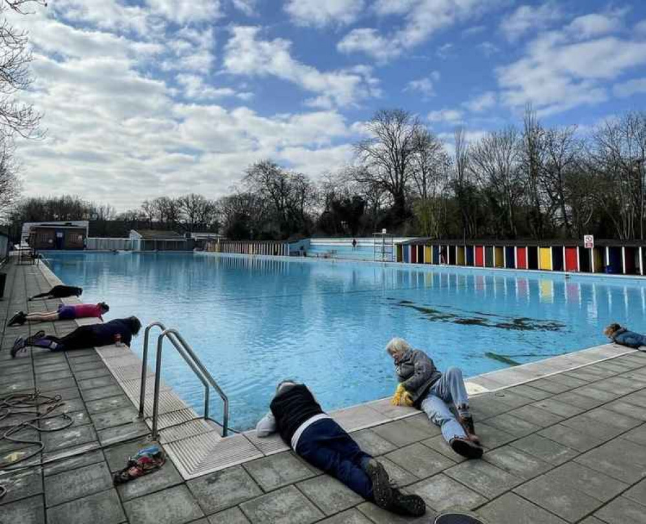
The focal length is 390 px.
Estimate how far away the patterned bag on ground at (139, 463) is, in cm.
226.2
